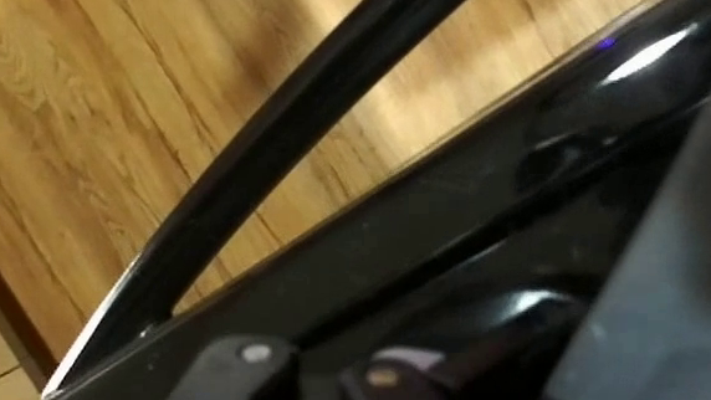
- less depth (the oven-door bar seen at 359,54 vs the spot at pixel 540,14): the oven-door bar seen at 359,54
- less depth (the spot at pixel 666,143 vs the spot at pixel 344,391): the spot at pixel 344,391
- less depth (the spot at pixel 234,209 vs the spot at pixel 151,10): the spot at pixel 234,209
